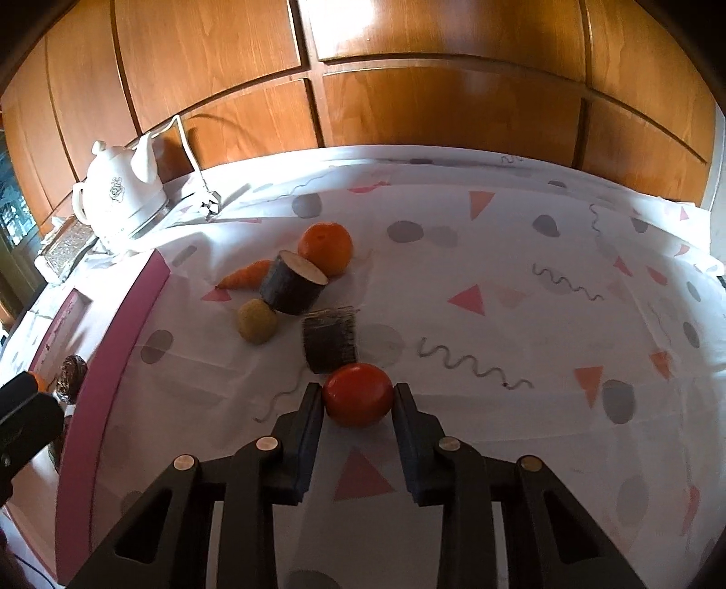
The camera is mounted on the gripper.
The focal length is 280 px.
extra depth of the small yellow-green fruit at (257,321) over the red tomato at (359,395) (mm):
47
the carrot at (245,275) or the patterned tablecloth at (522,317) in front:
patterned tablecloth
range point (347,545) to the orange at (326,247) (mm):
169
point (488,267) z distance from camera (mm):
187
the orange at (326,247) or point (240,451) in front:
point (240,451)
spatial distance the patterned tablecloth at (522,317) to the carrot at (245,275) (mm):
192
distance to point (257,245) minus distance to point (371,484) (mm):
128
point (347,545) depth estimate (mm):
85
